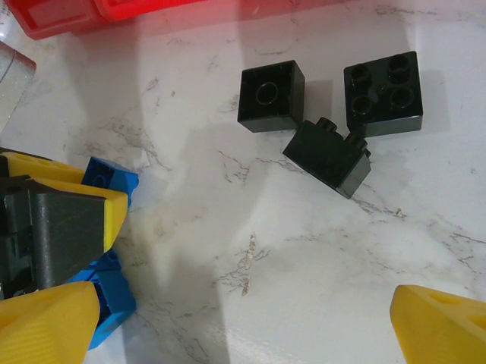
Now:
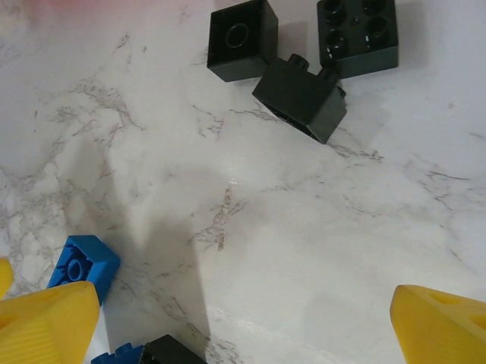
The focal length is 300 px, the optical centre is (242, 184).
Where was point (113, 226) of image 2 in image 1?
[137, 262]
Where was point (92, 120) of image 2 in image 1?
[119, 157]
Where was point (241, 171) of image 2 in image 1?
[266, 219]
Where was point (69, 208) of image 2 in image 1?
hidden
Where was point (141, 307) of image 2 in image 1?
[163, 346]
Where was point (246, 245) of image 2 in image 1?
[270, 292]
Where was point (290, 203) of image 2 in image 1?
[314, 254]
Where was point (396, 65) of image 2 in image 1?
[419, 129]
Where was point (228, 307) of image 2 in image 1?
[251, 353]
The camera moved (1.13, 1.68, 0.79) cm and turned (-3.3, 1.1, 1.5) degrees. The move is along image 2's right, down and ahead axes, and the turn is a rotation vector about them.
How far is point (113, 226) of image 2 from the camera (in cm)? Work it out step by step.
In image 1: (137, 262)
Lens distortion: small
With the camera's turn undone = (137, 262) rotated by (3.3, -1.1, -1.5) degrees = (134, 247)
Disparity in x = 134 - 113 = 21 px
Pixels from centre = 134 - 242 = -108 px
Depth = (focal length * move right - pixels from centre * move ahead) / disparity = (300 * 1.13 - (-108) * 0.79) / 21 = (339 - (-85.32)) / 21 = 424.32 / 21 = 20.2 cm
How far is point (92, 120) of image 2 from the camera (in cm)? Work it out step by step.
In image 1: (119, 157)
Lens distortion: small
With the camera's turn undone = (119, 157) rotated by (3.3, -1.1, -1.5) degrees = (110, 143)
Disparity in y = 143 - 120 = 23 px
Pixels from centre = 143 - 184 = -41 px
Depth = (focal length * move down - pixels from centre * move ahead) / disparity = (300 * 1.68 - (-41) * 0.79) / 23 = (504 - (-32.39)) / 23 = 536.39 / 23 = 23.3 cm
